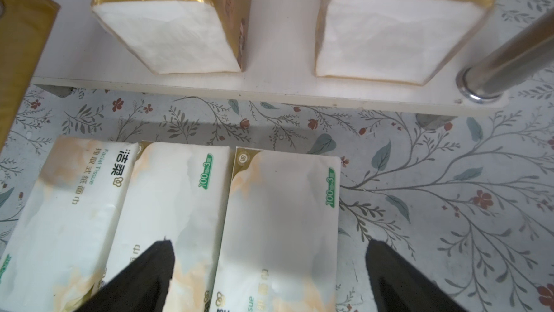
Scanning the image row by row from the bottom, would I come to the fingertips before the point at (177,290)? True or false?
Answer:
False
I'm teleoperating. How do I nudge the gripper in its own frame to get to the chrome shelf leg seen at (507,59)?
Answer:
146 mm to the right, 70 mm up and 74 mm forward
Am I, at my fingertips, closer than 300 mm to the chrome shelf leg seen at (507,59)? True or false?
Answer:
True
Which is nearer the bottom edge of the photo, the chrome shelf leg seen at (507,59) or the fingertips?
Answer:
The fingertips
